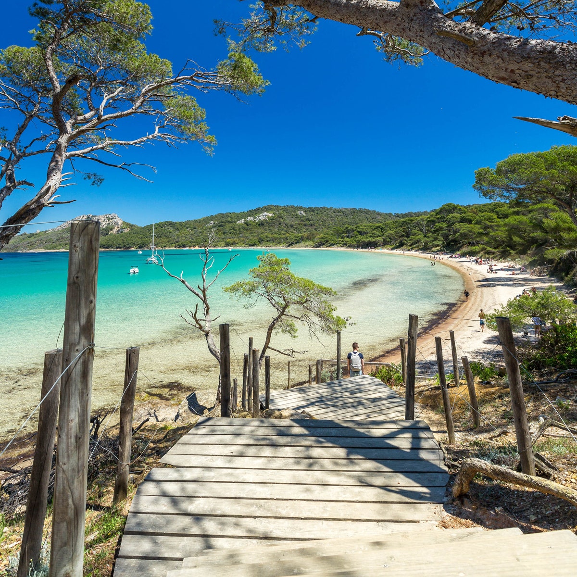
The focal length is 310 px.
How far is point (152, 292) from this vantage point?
115ft

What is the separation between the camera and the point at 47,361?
2.01 m

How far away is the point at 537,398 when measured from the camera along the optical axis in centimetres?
522

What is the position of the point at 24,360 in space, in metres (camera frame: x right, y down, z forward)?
(-12.03, 3.28, 14.24)

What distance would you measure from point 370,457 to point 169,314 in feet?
74.1

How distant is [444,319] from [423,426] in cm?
1667

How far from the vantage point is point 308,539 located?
1.99 meters

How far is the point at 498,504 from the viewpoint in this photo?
240 cm

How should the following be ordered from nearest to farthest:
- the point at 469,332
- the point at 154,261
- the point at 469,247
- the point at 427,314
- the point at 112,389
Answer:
the point at 154,261
the point at 112,389
the point at 469,332
the point at 427,314
the point at 469,247

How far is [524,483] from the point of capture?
2.14m

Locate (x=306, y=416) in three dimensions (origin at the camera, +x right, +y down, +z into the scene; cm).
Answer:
(27, 200, 487)

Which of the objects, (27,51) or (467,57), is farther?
(27,51)

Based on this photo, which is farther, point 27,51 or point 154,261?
point 154,261

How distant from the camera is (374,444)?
3104 millimetres

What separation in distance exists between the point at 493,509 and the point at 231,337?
15.7 meters

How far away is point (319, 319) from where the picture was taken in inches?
398

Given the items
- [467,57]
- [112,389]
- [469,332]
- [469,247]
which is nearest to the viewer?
[467,57]

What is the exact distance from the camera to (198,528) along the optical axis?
209 cm

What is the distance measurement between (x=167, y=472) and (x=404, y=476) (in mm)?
2015

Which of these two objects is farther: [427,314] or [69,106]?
[427,314]

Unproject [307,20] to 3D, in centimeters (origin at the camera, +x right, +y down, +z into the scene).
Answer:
(25, -359, 419)

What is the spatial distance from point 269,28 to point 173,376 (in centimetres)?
1111

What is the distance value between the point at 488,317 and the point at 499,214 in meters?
38.7
